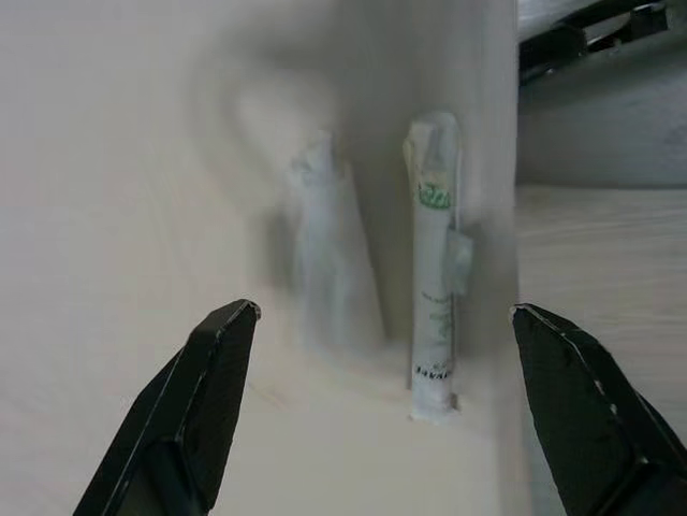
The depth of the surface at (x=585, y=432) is eight centimetres.
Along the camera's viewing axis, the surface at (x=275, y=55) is fourteen centimetres out.
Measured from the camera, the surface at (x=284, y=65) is fourteen centimetres away.
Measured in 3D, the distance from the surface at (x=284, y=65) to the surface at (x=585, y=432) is thirteen centimetres.
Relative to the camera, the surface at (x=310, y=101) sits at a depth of fourteen centimetres.
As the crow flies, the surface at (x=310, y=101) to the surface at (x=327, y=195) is three centimetres.
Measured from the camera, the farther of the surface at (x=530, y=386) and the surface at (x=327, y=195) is the surface at (x=327, y=195).
